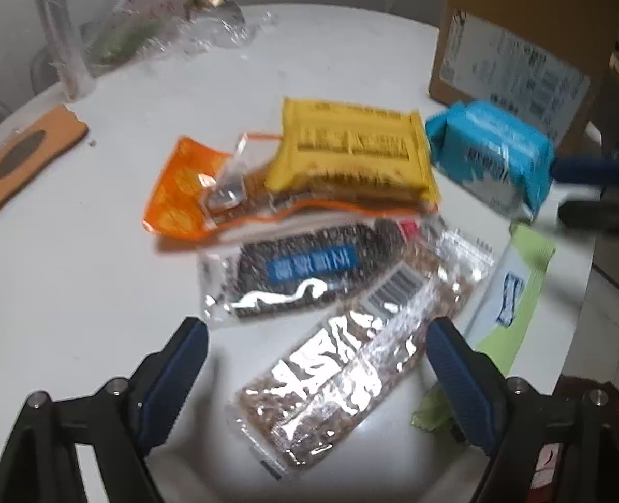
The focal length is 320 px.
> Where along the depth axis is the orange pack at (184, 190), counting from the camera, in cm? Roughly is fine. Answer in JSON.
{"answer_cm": 18}
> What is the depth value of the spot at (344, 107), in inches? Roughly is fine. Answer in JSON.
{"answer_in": 8}
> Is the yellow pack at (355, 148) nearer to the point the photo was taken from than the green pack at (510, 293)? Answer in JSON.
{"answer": false}
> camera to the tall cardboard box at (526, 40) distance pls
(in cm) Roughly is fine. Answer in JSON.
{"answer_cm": 16}
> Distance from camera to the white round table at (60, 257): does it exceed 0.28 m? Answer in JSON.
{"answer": false}
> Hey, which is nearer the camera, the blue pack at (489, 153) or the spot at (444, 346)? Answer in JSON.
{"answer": "spot at (444, 346)"}
